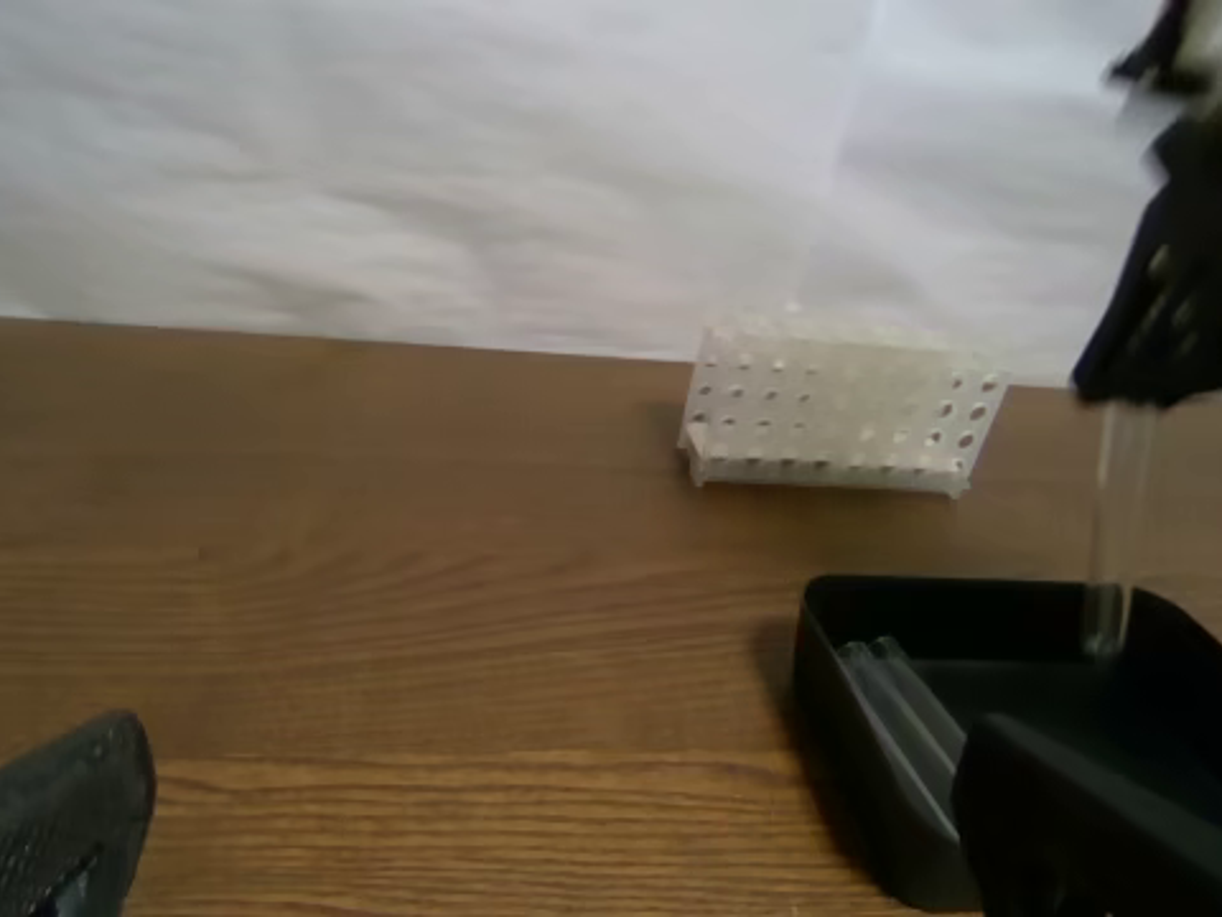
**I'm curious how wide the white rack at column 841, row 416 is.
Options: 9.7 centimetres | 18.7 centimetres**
9.7 centimetres

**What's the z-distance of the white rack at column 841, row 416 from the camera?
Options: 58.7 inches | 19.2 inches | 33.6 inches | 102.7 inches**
19.2 inches

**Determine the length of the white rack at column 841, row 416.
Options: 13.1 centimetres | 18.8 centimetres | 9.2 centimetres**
18.8 centimetres

